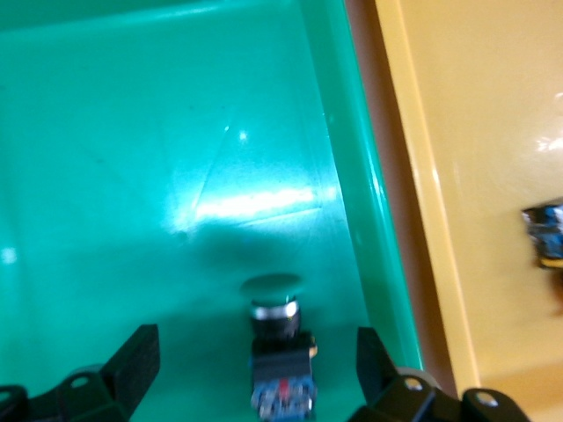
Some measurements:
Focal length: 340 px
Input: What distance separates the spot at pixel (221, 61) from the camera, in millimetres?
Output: 220 millimetres
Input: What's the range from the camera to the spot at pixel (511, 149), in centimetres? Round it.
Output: 23 centimetres
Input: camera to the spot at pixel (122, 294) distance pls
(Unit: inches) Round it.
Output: 8 inches
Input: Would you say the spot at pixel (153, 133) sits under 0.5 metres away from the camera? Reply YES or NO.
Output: YES
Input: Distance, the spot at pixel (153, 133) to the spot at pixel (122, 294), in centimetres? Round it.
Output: 10 centimetres
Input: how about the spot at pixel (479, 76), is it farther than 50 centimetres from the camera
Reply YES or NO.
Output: NO
